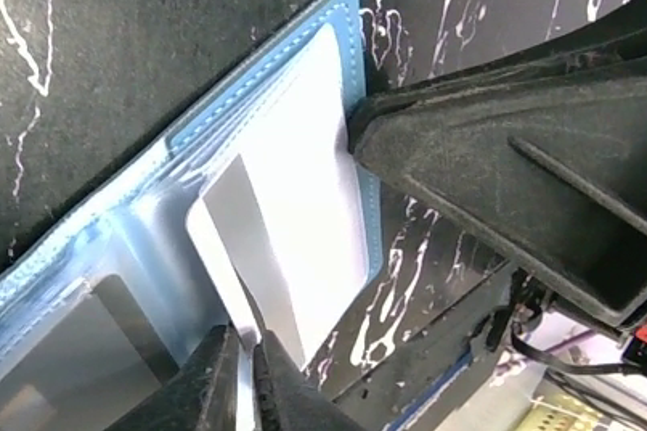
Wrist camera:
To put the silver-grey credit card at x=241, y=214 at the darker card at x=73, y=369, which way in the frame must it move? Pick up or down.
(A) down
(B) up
A
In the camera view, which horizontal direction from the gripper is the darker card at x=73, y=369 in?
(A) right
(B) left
B
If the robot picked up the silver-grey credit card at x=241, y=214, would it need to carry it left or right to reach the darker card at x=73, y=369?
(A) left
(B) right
A
